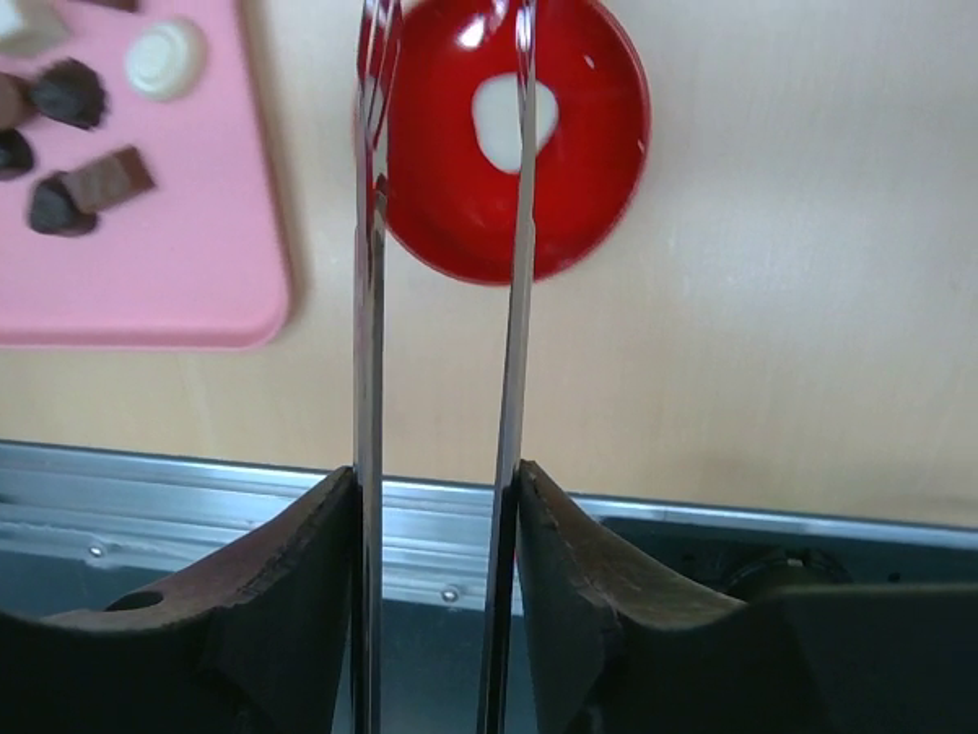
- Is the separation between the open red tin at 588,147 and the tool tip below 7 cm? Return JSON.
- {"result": false}
